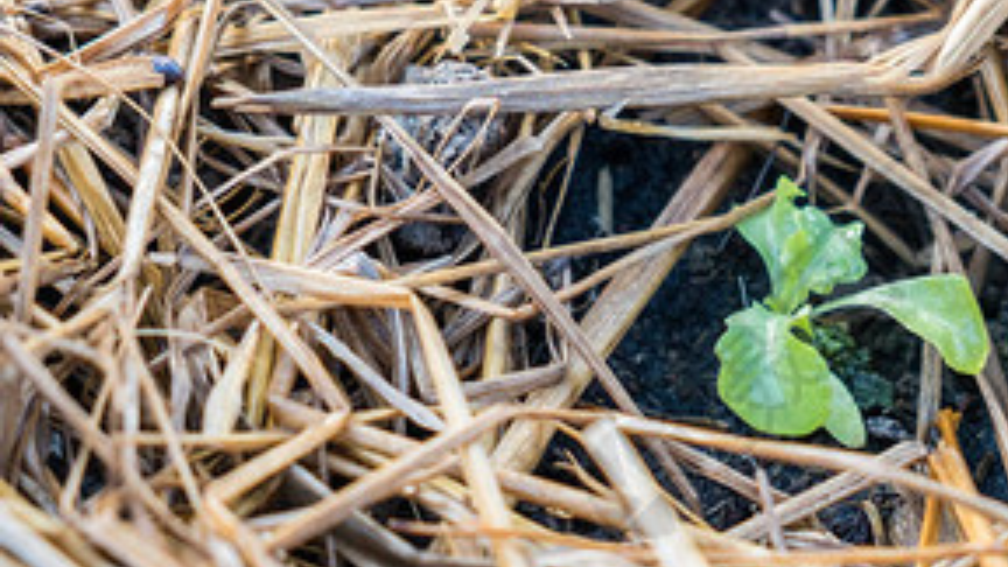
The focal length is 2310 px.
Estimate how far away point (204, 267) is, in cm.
47.6
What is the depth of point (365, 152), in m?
0.502
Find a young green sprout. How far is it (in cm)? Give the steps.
Position in the image: (789, 323)
Edge pixels: (719, 355), (967, 285)
Size in the image = √((967 − 719)² + (355 − 285)²) = 258 px
True size ≈ 5.5 cm
Distance from the camera = focal length × true size / size in the image = 2310 × 5.5 / 258 = 49.2 cm
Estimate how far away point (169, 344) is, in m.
0.458
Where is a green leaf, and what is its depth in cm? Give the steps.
Position in the image: (932, 316)
Edge pixels: (831, 302), (988, 337)
Size in the image = √((988 − 831)² + (337 − 302)²) = 161 px
True size ≈ 3.5 cm
Distance from the camera = focal length × true size / size in the image = 2310 × 3.5 / 161 = 50.2 cm
